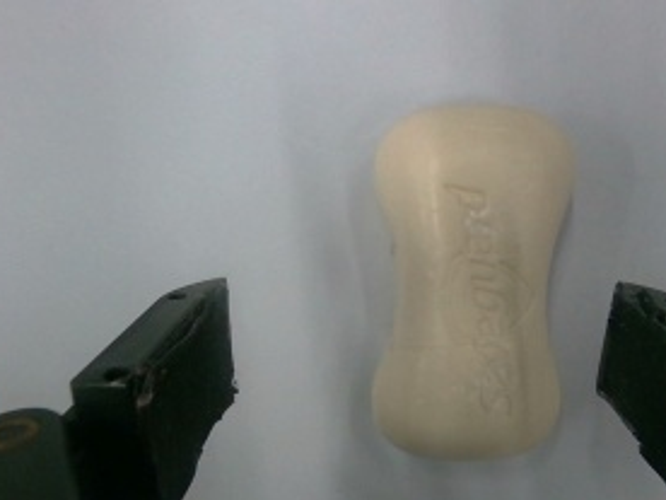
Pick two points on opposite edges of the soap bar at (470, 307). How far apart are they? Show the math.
Actual span ≈ 9.0 cm
Edges: (469, 458), (473, 105)
Span in the image = √((473 - 469)² + (458 - 105)²) = 353 px
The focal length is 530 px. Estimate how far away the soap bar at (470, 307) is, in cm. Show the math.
Depth = focal length · actual span / span in the image = 530 · 9.0 / 353 = 13.5 cm
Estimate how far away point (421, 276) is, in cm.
13.1
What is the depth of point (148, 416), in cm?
6.8
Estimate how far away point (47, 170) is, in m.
0.152
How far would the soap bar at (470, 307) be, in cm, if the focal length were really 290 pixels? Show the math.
Depth = focal length · actual span / span in the image = 290 · 9.0 / 353 = 7.4 cm
